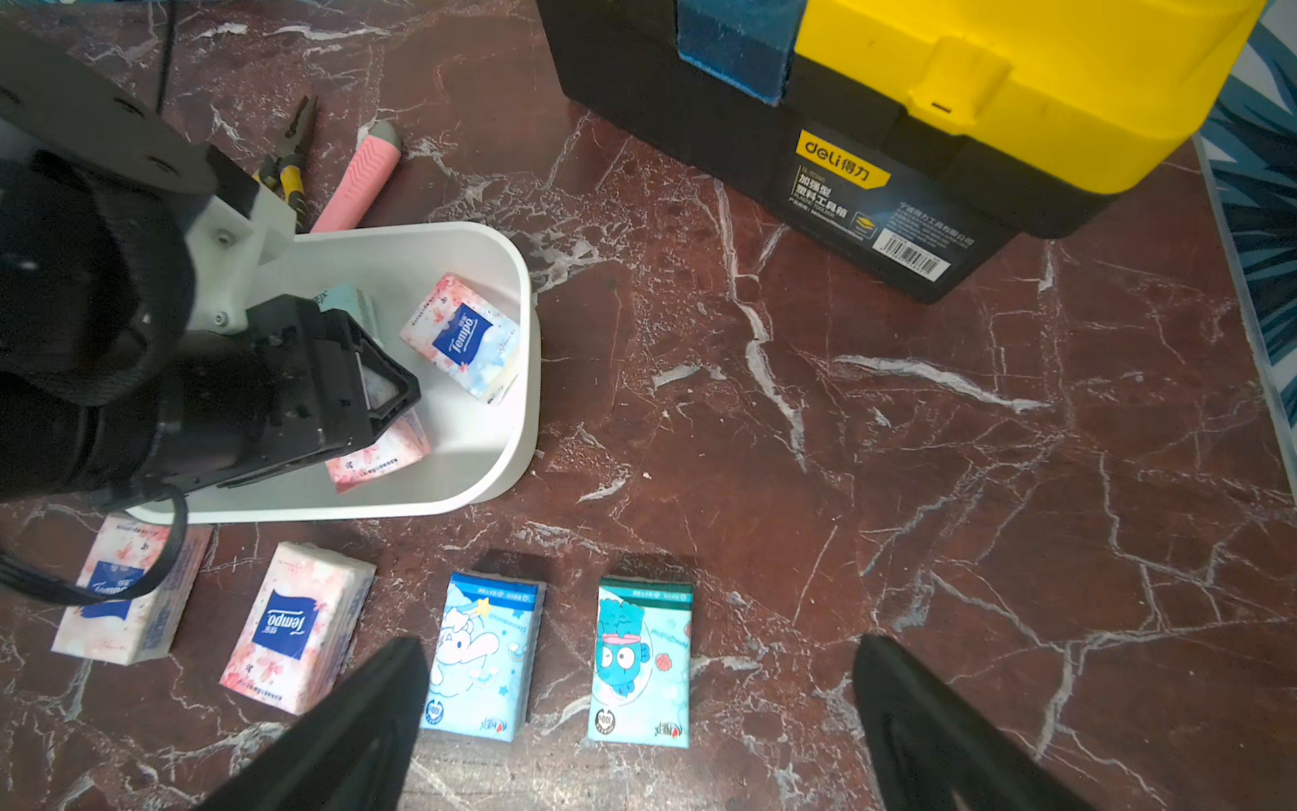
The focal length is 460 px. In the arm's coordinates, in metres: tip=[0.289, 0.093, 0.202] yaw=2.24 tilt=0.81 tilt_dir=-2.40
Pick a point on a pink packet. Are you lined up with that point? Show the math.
Pink packet: pixel (379, 460)
Going straight down, the gripper lands at: (659, 607)
Error right in the image: about -0.173 m
Error up in the image: about 0.075 m
Image right, in the arm's axes = (cos(yaw), sin(yaw)) = (cos(2.24), sin(2.24)) = (-0.620, 0.784)
Image up, in the arm's axes = (-sin(yaw), cos(yaw)) = (-0.784, -0.620)
Move = error right * image right + error up * image up = -0.173 * (-0.620, 0.784) + 0.075 * (-0.784, -0.620) = (0.048, -0.182) m
New position = tip + move = (0.289, 0.093) + (0.048, -0.182) = (0.337, -0.089) m
Distance to move = sqrt(0.048^2 + (-0.182)^2) = 0.188 m
Lined up (within 0.02 m)? 0.188 >= 0.02, so no
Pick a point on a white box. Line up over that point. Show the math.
White box: pixel (477, 457)
Going straight down, the gripper lands at: (659, 607)
Error right in the image: about -0.121 m
Error up in the image: about 0.083 m
Image right, in the arm's axes = (cos(yaw), sin(yaw)) = (cos(2.24), sin(2.24)) = (-0.620, 0.784)
Image up, in the arm's axes = (-sin(yaw), cos(yaw)) = (-0.784, -0.620)
Move = error right * image right + error up * image up = -0.121 * (-0.620, 0.784) + 0.083 * (-0.784, -0.620) = (0.010, -0.146) m
New position = tip + move = (0.289, 0.093) + (0.010, -0.146) = (0.299, -0.053) m
Distance to move = sqrt(0.010^2 + (-0.146)^2) = 0.146 m
Lined up before the move (within 0.02 m)? 0.146 >= 0.02, so no
